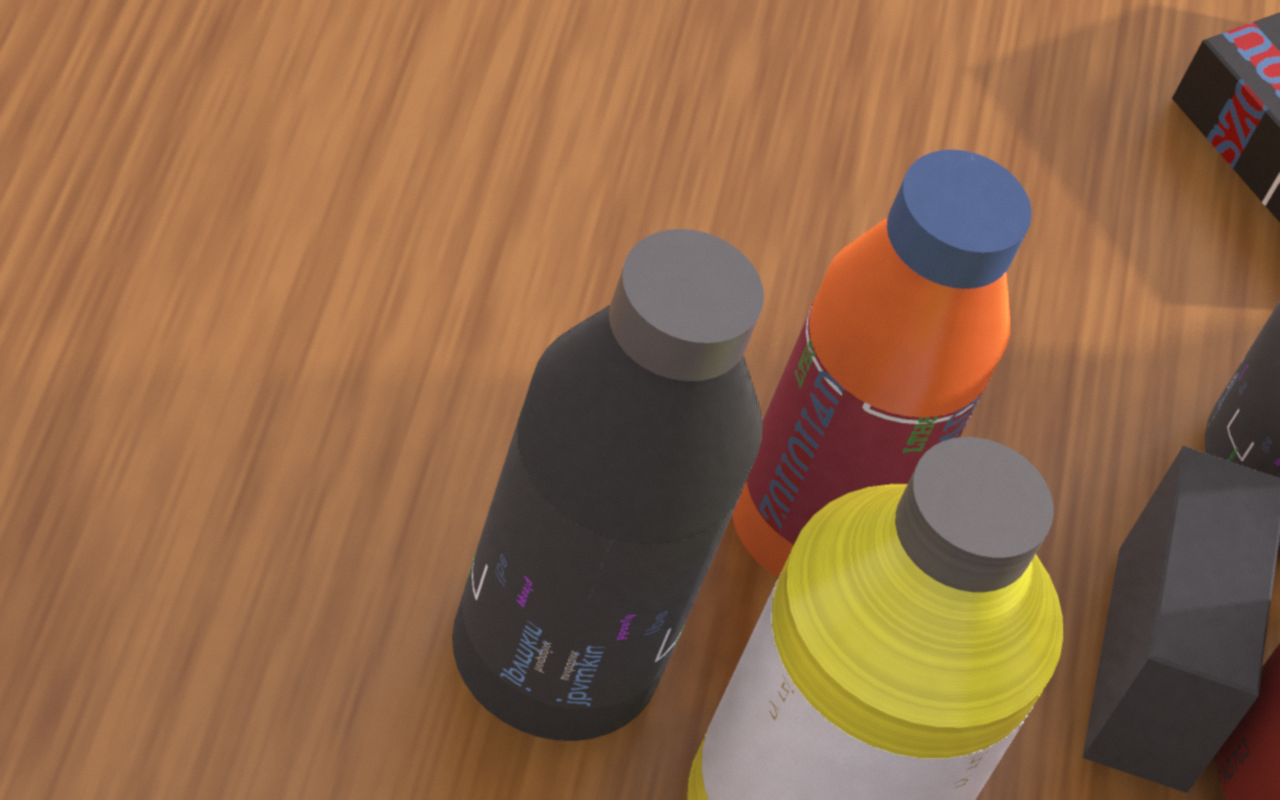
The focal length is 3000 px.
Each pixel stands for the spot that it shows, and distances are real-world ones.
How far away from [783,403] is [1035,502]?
119 mm

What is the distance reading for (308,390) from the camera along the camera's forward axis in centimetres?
75.8

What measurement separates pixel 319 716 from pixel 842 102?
0.262 metres

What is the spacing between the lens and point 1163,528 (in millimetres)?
738

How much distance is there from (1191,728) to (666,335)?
193 millimetres

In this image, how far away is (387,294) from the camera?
78.2 centimetres

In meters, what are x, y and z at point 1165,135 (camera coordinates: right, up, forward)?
(0.154, 0.078, 0.883)

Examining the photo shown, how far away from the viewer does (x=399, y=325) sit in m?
0.777

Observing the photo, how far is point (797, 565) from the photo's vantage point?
641 mm

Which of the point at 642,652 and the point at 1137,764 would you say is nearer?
the point at 642,652

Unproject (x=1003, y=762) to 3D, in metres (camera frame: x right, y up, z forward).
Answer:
(0.089, -0.089, 0.737)

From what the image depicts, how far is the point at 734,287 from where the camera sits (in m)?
0.621

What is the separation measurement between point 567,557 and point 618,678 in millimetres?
49

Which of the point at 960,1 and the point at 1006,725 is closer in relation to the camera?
the point at 1006,725

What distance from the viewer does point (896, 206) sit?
2.208ft

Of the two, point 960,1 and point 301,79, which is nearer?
point 301,79

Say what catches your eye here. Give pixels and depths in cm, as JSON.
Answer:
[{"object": "box", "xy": [1186, 621], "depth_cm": 71.4}]

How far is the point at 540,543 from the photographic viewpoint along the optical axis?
0.659 metres
